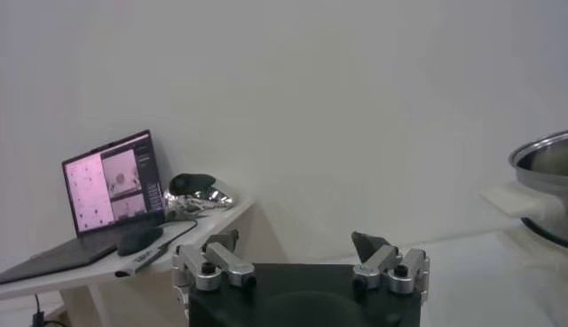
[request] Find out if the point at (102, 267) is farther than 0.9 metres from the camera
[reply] No
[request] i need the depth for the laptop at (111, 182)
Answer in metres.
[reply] 0.889 metres
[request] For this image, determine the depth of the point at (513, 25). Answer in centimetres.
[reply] 57.0 centimetres
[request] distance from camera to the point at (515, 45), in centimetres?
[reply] 57.5 centimetres
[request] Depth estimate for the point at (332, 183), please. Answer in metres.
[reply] 0.728 metres
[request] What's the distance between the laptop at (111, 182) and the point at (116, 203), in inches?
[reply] 2.7 inches
